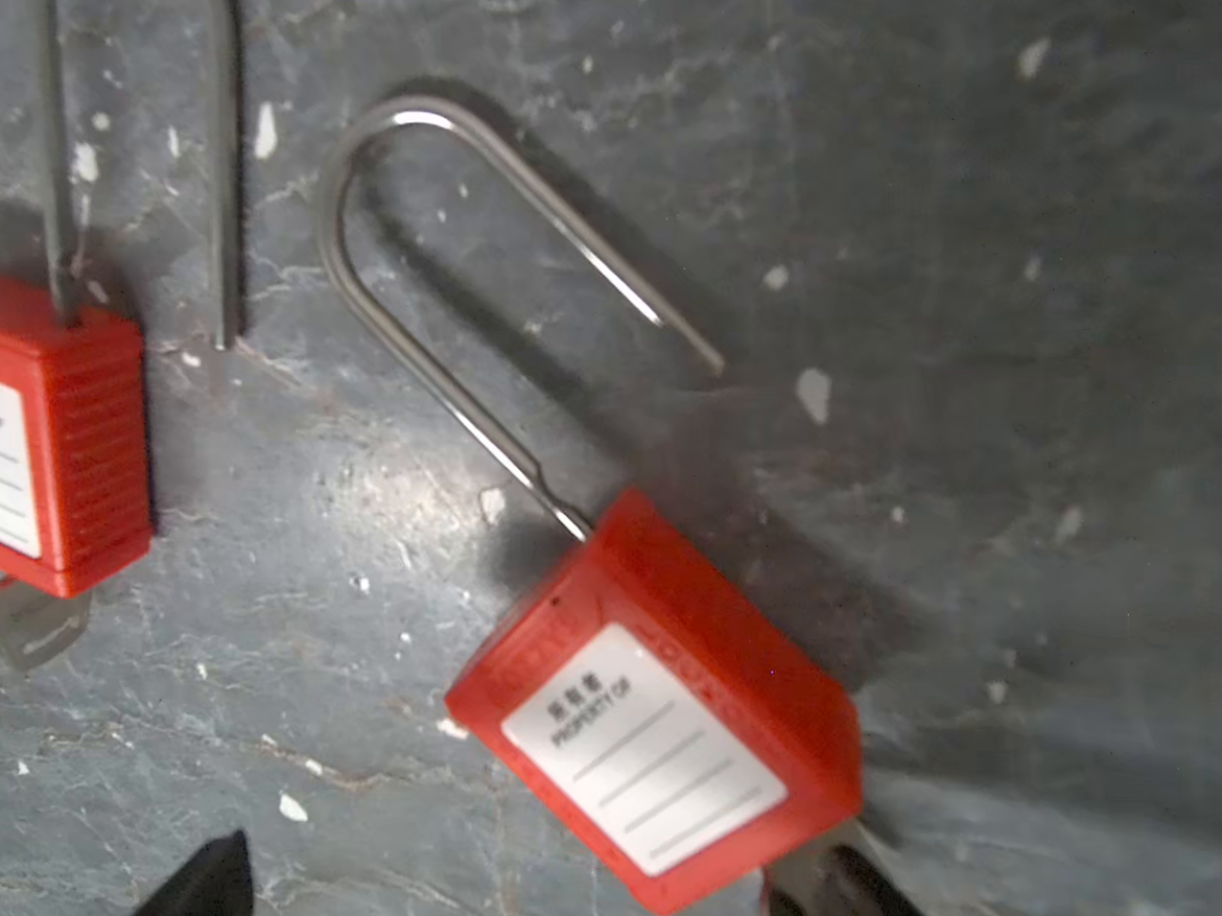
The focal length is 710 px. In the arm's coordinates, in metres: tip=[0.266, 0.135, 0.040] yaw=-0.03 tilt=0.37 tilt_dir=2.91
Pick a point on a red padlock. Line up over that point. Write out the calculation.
Red padlock: pixel (645, 717)
Spot straight below the gripper: (556, 798)
Error right in the image ≈ 0.012 m
Error up in the image ≈ 0.018 m
Image right, in the arm's axes = (cos(yaw), sin(yaw)) = (cos(-0.03), sin(-0.03)) = (1.000, -0.030)
Image up, in the arm's axes = (-sin(yaw), cos(yaw)) = (0.030, 1.000)
Move = error right · image right + error up · image up = 0.012 · (1.000, -0.030) + 0.018 · (0.030, 1.000) = (0.013, 0.018) m
Goal = tip + move = (0.266, 0.135) + (0.013, 0.018) = (0.279, 0.153) m
Length of the move = √(0.013² + 0.018²) = 0.022 m
Lined up before moving (within 0.02 m)? 0.022 ≥ 0.02, so no
